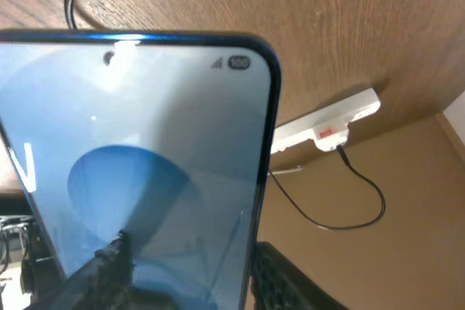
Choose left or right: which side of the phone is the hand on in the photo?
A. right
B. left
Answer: A
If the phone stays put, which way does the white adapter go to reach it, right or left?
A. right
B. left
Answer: B
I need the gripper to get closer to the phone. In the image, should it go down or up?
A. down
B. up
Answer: B
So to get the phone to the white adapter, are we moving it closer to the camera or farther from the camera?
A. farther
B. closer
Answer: A
